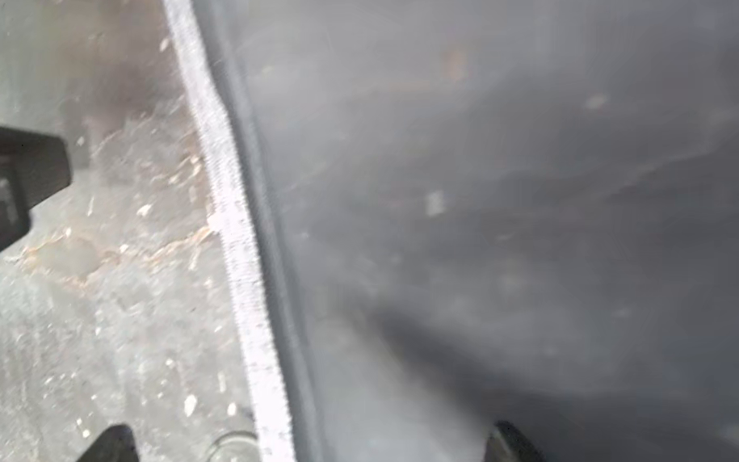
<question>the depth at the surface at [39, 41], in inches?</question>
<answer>7.1</answer>
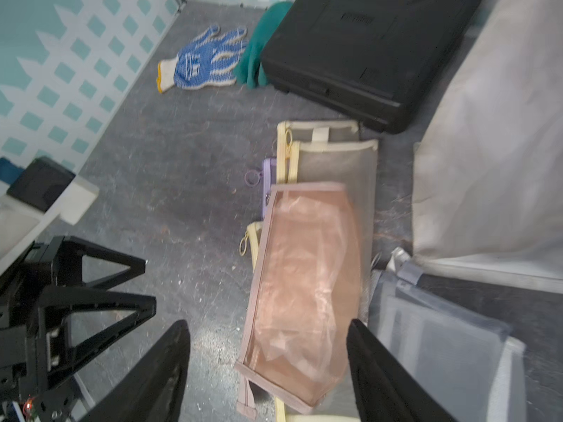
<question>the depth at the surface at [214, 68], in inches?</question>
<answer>18.1</answer>
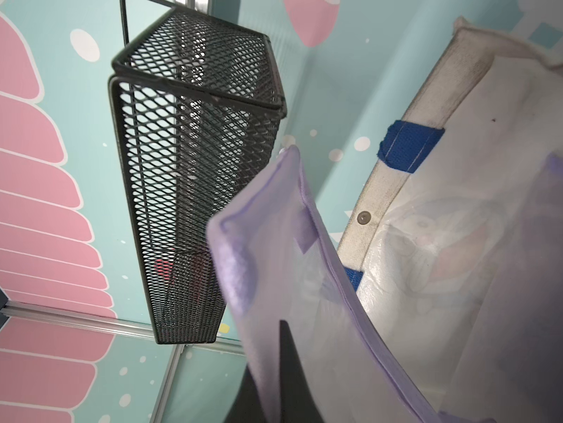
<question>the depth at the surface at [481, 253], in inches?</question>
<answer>9.6</answer>
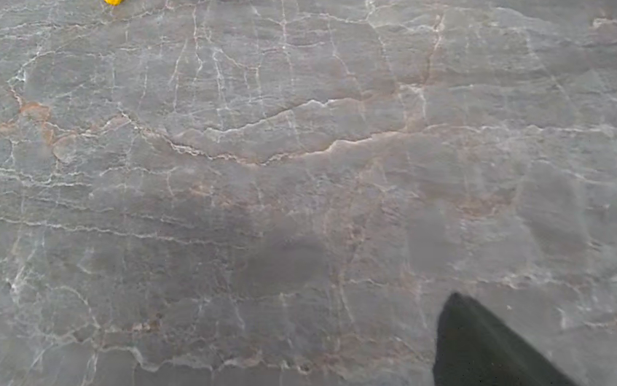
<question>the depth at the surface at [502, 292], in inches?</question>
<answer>7.9</answer>
